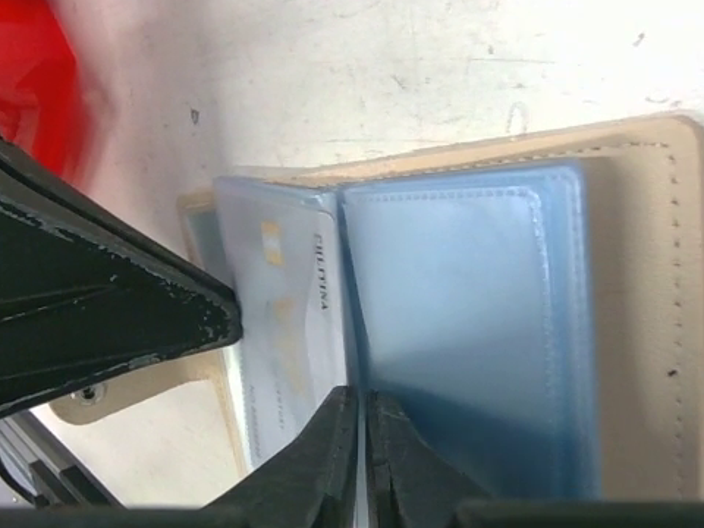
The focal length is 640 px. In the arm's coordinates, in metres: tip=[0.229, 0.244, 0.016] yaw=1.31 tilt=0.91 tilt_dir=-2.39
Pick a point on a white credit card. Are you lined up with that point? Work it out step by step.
White credit card: at (276, 220)
Where the gripper would land if lowered vertically: (395, 384)
Error right in the picture ≈ -0.034 m
Error up in the picture ≈ 0.035 m
Picture right, in the arm's axes = (cos(yaw), sin(yaw)) = (cos(1.31), sin(1.31)) = (0.258, 0.966)
Picture up, in the arm's axes = (-sin(yaw), cos(yaw)) = (-0.966, 0.258)
Move = error right * picture right + error up * picture up = -0.034 * (0.258, 0.966) + 0.035 * (-0.966, 0.258) = (-0.043, -0.024) m
Target = tip + move = (0.229, 0.244) + (-0.043, -0.024) = (0.186, 0.220) m
Distance to move = sqrt((-0.043)^2 + (-0.024)^2) = 0.049 m
Lined up (within 0.02 m)? 0.049 >= 0.02, so no
